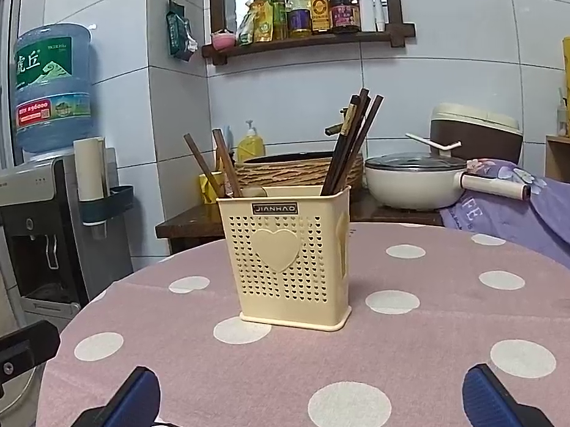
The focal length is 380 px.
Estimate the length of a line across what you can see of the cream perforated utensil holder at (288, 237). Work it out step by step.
True size ≈ 13.8 cm
Edge pixels: (230, 259), (346, 258)
Size in the image = √((346 − 230)² + (259 − 258)²) = 116 px
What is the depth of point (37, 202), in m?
0.841
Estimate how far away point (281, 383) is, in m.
0.344
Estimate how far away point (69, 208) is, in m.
0.873
